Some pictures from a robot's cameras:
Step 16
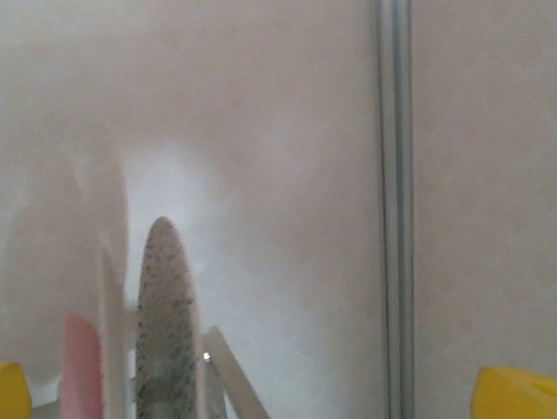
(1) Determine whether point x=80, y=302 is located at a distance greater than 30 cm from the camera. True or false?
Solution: True.
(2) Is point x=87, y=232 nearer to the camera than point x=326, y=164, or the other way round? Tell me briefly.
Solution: That's point x=87, y=232.
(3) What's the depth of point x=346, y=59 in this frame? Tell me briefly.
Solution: Close to 54.3 cm.
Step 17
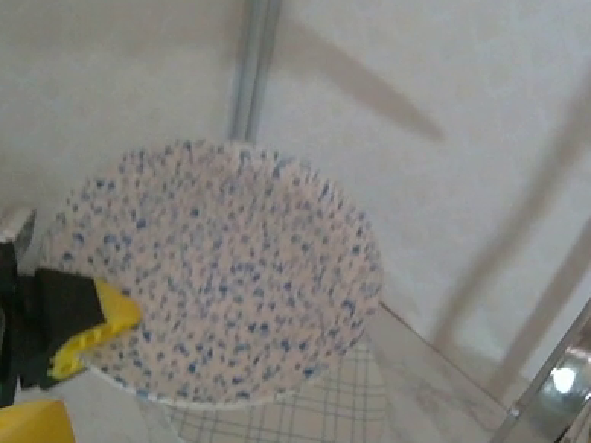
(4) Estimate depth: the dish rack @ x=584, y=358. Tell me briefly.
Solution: Depth: 25.8 cm.
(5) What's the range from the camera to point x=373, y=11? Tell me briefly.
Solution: I'd estimate 66.6 cm.
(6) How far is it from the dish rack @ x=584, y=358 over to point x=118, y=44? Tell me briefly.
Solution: I'd say 60.4 cm.
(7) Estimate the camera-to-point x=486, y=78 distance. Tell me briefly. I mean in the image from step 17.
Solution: 58.8 cm from the camera.
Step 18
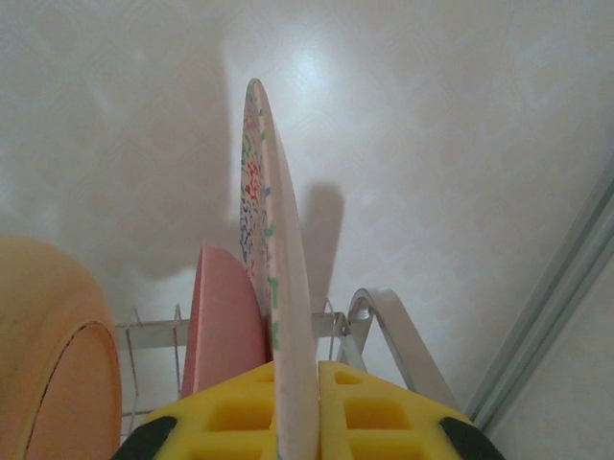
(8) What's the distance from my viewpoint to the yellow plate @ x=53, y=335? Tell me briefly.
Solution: Roughly 13.9 cm.
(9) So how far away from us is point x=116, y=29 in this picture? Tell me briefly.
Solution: Somewhere near 26.1 cm.
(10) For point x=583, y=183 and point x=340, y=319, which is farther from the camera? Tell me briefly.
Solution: Point x=583, y=183.
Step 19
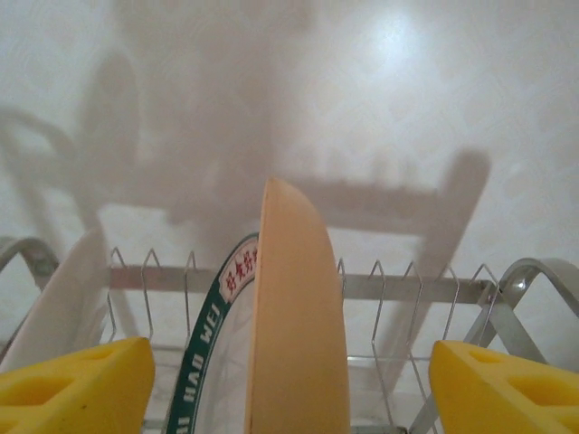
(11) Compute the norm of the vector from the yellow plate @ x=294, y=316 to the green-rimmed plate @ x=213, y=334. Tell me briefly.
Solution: Straight line: 18.2 cm.
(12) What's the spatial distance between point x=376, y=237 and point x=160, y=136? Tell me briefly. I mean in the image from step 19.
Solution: Looks like 24.7 cm.
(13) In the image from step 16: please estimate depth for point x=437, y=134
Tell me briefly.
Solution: I'd say 52.1 cm.
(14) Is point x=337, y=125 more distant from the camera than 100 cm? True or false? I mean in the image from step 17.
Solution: False.
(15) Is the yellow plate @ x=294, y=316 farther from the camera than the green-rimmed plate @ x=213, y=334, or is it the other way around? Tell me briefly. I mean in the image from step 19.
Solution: I'd go with the green-rimmed plate.
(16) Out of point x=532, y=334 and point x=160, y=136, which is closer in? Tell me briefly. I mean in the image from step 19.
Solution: That would be point x=160, y=136.
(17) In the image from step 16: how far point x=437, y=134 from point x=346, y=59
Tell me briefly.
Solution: Roughly 13.5 cm.
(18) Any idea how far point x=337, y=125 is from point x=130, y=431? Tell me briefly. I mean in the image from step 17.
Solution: They're about 43.2 cm apart.
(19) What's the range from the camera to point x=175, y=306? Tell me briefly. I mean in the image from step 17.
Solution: Looks like 43.2 cm.
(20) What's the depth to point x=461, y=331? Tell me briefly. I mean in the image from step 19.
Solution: About 48.1 cm from the camera.
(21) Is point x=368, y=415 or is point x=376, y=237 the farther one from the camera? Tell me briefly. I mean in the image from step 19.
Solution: Point x=368, y=415 is farther.
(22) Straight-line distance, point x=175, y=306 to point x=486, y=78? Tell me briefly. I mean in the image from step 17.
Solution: The distance is about 37.7 cm.
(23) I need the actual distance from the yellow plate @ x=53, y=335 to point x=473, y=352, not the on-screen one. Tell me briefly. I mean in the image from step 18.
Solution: About 52.9 cm, straight-line.
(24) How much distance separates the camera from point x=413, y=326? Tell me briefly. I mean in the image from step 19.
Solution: I'd estimate 48.4 cm.
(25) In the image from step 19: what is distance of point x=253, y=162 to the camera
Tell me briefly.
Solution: Its depth is about 34.8 cm.
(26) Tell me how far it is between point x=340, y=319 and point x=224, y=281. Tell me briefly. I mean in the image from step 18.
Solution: They're about 19.2 cm apart.
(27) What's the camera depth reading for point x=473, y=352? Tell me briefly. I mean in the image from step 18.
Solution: Roughly 53.1 cm from the viewpoint.
